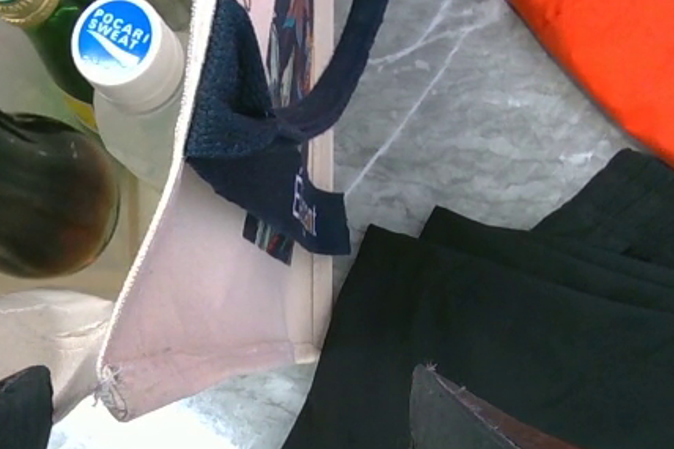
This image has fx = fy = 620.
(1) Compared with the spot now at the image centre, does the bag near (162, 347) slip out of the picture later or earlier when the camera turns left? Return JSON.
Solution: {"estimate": "later"}
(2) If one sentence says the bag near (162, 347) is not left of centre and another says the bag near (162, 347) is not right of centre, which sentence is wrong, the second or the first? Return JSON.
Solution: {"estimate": "the first"}
